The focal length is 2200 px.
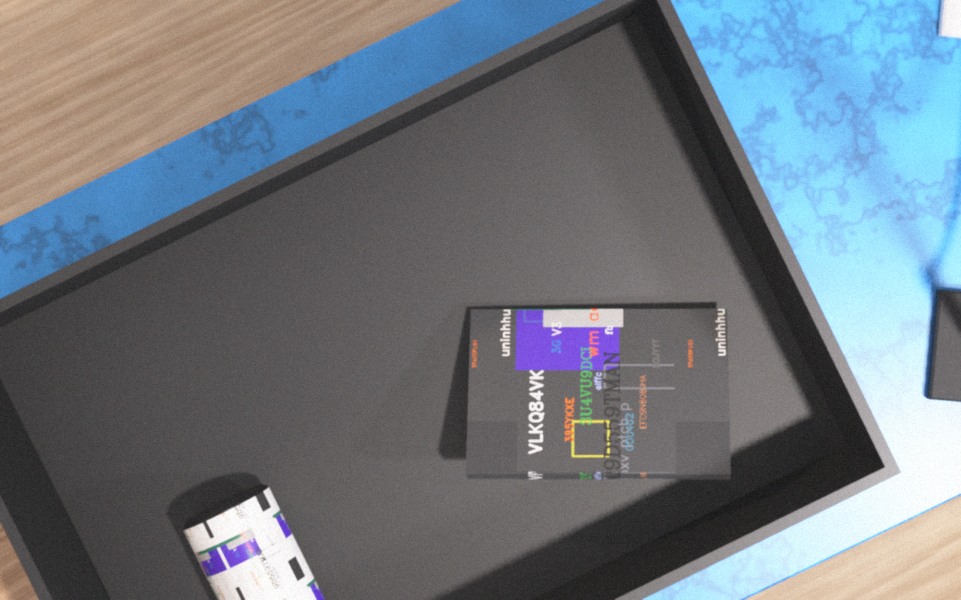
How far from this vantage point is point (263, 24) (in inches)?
96.32

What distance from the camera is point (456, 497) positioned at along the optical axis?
69.13 inches

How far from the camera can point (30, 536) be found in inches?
63.57

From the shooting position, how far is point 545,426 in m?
1.69

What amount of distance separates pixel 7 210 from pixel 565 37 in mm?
1023

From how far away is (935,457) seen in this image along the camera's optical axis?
5.766 feet

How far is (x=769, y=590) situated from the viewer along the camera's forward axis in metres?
2.46

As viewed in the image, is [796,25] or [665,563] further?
[796,25]

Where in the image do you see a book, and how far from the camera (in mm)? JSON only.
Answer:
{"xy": [598, 394], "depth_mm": 1702}

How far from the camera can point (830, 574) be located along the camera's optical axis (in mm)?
2464

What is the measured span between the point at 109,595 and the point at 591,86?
1.836 feet

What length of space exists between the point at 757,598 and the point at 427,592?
0.80 metres

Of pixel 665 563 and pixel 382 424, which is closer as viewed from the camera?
pixel 665 563

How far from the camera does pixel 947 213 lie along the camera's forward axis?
68.97 inches

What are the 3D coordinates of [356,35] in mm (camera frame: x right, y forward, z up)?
(-137, 2447, 294)

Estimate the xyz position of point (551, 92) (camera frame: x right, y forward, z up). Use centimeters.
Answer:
(5.6, 174.6, 16.5)

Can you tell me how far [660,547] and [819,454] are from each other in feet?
0.51

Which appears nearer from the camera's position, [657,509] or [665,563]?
[665,563]
